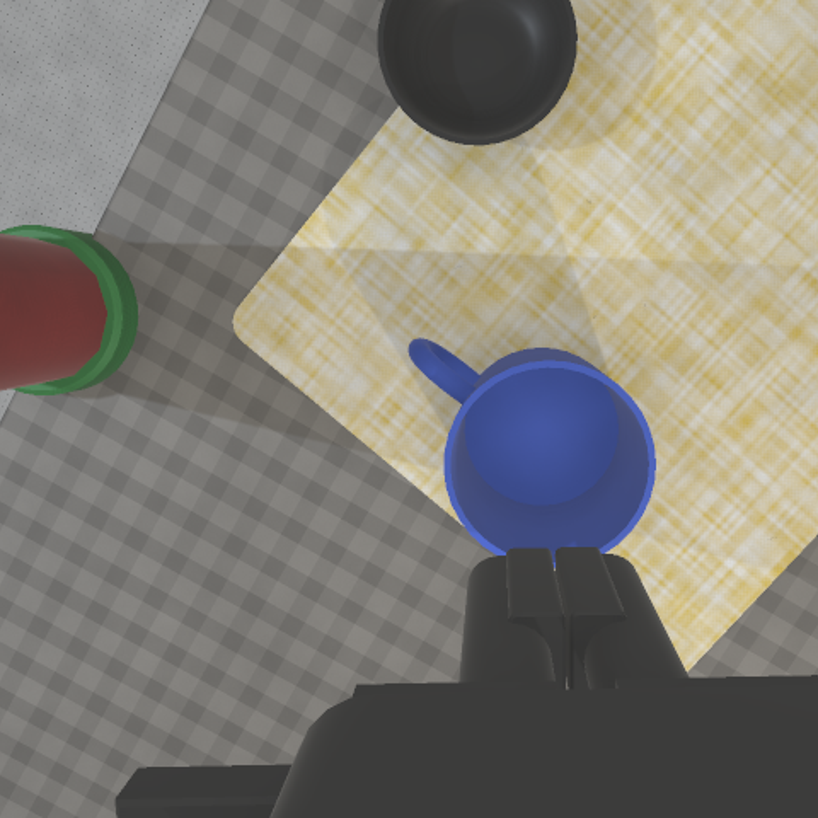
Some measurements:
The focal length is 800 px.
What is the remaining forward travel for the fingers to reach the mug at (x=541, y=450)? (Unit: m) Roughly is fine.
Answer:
Approximately 0.29 m.
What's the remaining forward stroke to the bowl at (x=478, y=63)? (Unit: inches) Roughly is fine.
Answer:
12 in along the approach axis.
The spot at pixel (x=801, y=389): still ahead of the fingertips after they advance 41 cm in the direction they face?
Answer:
No.
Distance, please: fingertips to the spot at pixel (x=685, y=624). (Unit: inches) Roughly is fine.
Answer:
The fingertips are 13 in from the spot at pixel (x=685, y=624).
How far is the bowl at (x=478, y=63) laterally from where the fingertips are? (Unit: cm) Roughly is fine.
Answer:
From here, 2 cm to the left.
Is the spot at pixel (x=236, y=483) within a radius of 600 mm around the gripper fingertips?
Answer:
Yes.
